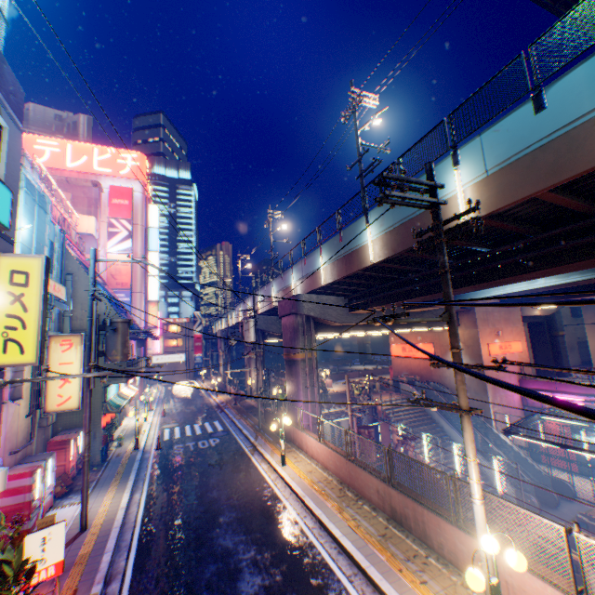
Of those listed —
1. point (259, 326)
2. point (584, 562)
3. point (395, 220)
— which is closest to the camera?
point (584, 562)

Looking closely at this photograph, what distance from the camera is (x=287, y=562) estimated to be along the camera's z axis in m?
8.30

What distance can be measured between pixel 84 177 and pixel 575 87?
153ft

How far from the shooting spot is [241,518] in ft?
34.8

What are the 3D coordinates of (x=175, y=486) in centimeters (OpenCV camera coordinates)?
(-553, 855, 1345)

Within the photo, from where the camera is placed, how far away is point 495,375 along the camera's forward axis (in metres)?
26.8

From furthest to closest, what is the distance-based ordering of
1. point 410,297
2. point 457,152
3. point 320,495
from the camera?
point 410,297
point 320,495
point 457,152

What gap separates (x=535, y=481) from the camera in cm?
2073

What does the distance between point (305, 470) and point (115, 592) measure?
7.86m

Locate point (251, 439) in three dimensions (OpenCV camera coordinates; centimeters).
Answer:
(-291, 897, 1883)

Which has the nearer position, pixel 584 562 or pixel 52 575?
pixel 584 562

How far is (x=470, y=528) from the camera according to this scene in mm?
7359

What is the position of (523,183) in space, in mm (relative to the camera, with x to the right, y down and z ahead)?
(6165, -3101, 8102)

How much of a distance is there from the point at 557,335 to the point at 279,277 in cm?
3161

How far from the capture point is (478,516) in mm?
6137

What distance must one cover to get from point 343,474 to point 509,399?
2286cm

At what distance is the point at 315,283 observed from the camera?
19.9 m

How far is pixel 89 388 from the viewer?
1084 centimetres

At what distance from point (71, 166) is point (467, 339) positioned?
162 ft

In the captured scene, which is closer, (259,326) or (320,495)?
(320,495)

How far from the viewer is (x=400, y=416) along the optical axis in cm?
2548

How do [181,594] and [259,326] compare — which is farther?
[259,326]

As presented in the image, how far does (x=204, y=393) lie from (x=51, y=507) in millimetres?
29353
